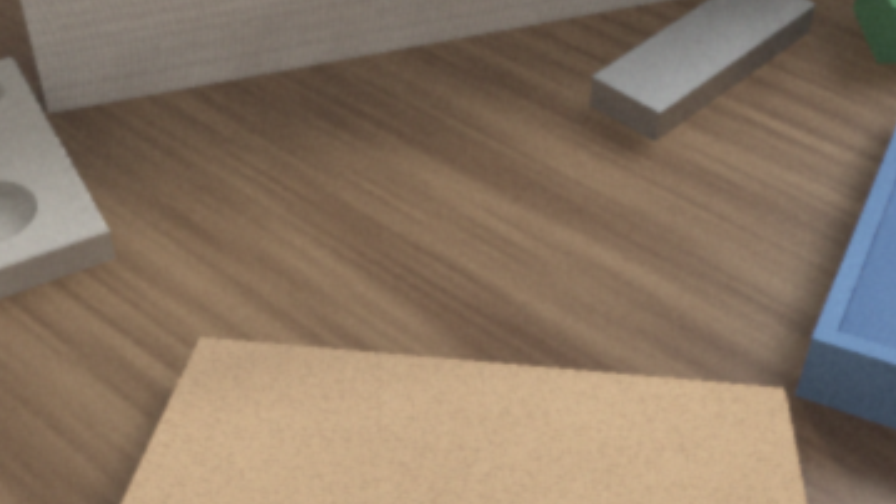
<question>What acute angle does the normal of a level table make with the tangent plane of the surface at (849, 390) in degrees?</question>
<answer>0</answer>
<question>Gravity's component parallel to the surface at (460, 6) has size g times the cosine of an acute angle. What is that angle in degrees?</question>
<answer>0</answer>
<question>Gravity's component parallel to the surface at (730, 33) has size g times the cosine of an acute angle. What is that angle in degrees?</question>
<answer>90</answer>
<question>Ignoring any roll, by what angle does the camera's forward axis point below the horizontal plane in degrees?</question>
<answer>43</answer>
